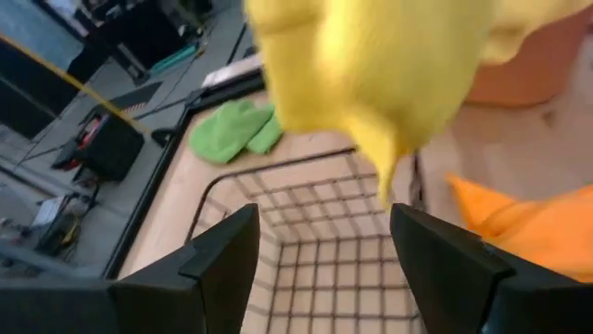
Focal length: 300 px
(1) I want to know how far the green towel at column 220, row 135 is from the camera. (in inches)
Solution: 22.0 in.
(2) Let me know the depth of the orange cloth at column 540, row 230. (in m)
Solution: 0.226 m.
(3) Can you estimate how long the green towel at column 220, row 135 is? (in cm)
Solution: I'd guess 15.2 cm.
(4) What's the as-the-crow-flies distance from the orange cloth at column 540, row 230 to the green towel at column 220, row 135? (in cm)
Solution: It's about 48.0 cm.
